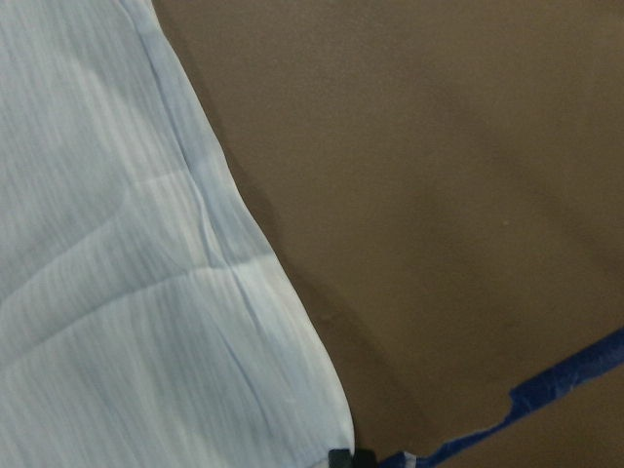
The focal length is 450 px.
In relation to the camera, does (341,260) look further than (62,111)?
No

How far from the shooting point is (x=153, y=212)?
0.622 feet

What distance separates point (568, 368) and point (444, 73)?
0.120 m

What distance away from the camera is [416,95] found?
181 millimetres

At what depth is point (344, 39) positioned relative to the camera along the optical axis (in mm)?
189

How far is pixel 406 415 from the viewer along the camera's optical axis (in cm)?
16.6

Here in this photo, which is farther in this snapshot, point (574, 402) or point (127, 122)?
point (127, 122)

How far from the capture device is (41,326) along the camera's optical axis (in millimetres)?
190

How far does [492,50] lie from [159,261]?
159 millimetres

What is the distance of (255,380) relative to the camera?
0.172 m

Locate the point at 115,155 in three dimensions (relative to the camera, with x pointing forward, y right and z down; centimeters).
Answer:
(19.6, -8.6, -3.4)

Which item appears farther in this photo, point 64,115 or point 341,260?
point 64,115

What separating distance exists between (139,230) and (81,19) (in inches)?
4.08

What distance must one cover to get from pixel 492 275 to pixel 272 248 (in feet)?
0.279

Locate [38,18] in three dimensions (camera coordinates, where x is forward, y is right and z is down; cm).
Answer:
(20.7, -12.7, -9.9)

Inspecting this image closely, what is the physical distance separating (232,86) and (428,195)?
0.095 m

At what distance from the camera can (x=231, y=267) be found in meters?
0.180

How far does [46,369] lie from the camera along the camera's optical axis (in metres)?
0.187

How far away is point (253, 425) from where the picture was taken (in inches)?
6.78

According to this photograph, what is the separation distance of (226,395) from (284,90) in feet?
0.414

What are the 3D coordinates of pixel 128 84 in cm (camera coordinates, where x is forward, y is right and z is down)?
(20.0, -8.2, -6.6)
